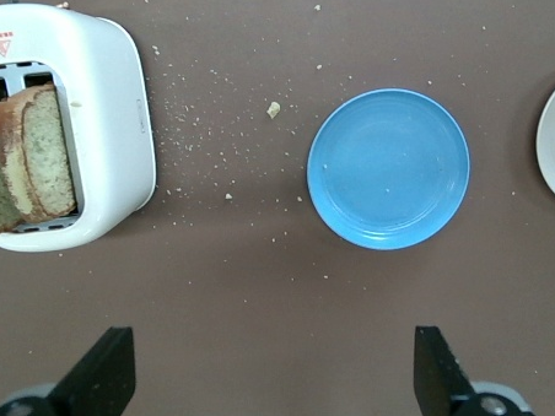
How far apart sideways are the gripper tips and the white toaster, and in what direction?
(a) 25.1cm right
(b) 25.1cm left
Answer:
b
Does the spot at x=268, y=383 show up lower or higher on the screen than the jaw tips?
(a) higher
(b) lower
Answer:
b
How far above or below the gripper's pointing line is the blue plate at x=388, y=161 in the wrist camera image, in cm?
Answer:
2.0cm up
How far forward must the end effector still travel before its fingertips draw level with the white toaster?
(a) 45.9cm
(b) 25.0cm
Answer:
b
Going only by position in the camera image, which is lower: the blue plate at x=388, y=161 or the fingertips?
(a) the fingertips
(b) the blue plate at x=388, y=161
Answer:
a
